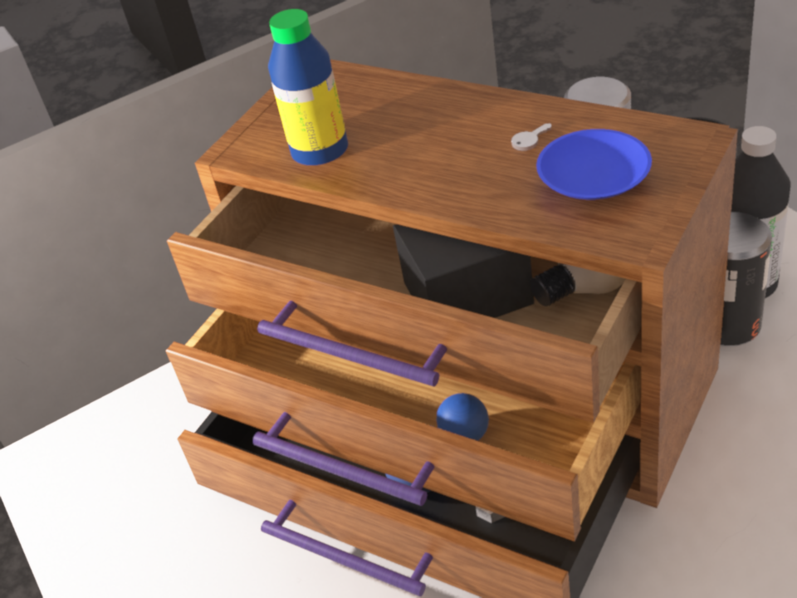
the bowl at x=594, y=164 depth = 0.839 metres
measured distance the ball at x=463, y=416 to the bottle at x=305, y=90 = 0.286 metres
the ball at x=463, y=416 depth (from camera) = 0.853 metres
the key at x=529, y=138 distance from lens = 0.876 metres
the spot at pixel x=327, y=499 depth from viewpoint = 0.896 metres
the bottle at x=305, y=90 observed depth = 0.850 metres
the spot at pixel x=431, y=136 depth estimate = 0.905 metres
